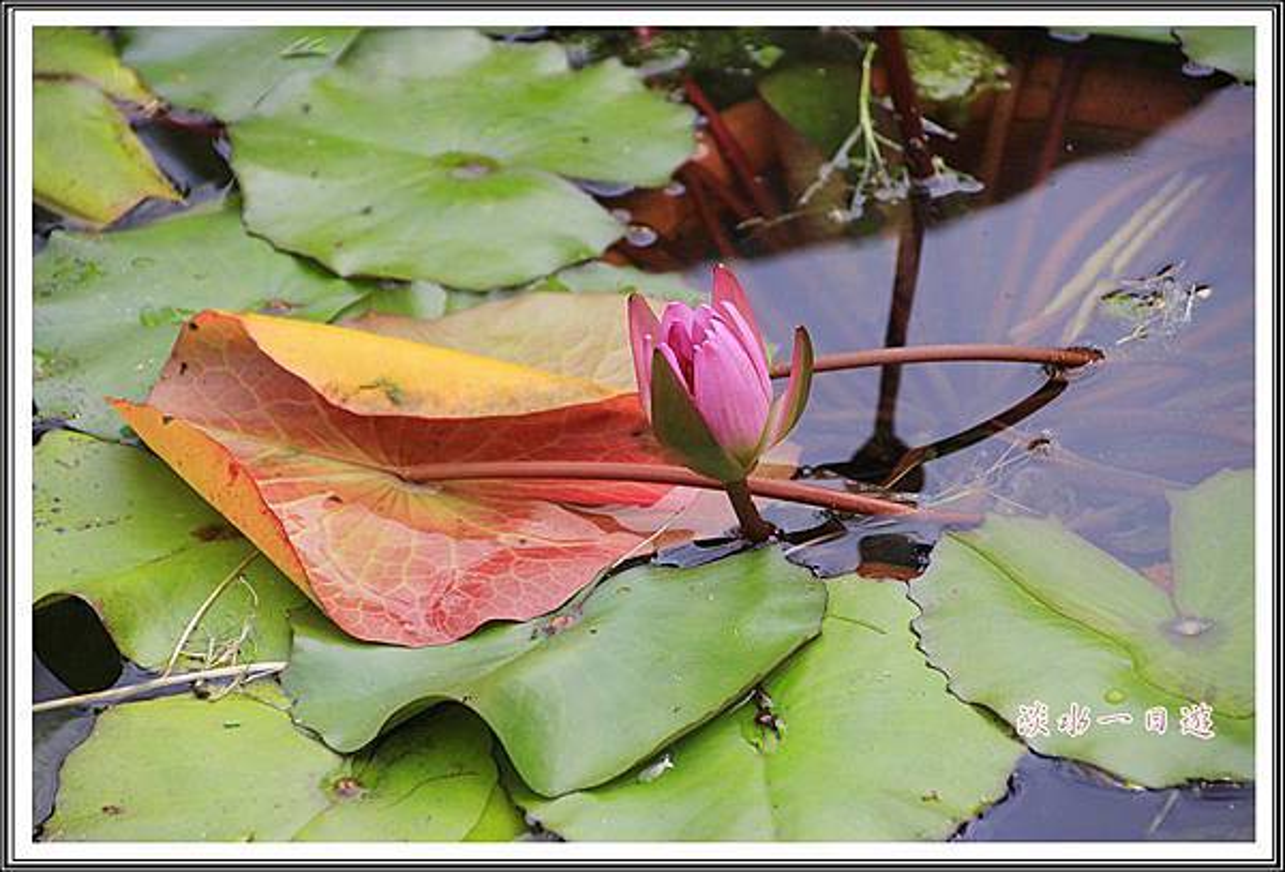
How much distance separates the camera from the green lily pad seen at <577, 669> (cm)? Its depth is about 85.7cm.
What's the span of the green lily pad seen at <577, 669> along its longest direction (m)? Best guess, 0.210m.
